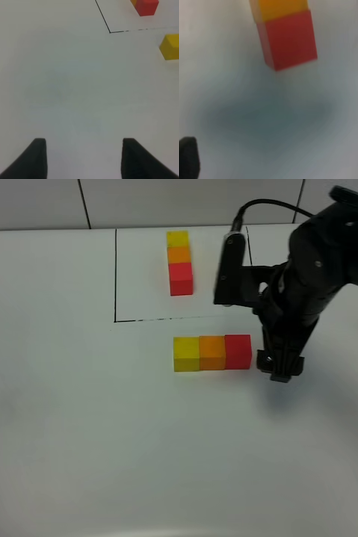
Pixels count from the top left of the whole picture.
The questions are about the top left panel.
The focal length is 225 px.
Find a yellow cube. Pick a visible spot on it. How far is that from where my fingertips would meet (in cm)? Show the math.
Where the fingertips would meet: at (86, 146), depth ≈ 12.4 cm
Yellow cube: at (173, 46), depth ≈ 47.6 cm
Ahead = object depth − fingertip depth = 47.6 − 12.4 = 35.2 cm
Right of the fingertips ≈ 19.2 cm
Down from the fingertips ≈ -12.2 cm
Distance = √(ahead² + right² + down²) = √(35.2² + 19.2² + (-12.2)²) = 41.9 cm
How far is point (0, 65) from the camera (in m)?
0.451
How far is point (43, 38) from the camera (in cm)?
51.1
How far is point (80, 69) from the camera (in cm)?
46.0
